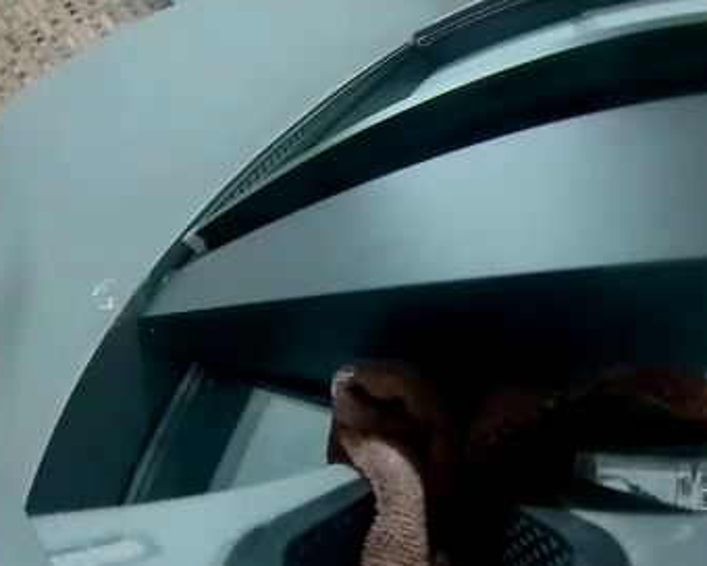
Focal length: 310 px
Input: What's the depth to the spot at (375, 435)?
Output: Approx. 8.8 centimeters
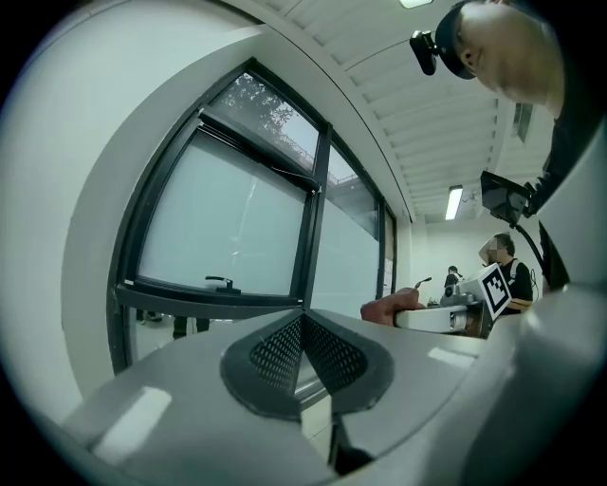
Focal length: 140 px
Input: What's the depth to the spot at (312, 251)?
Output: Approx. 89.4 centimeters
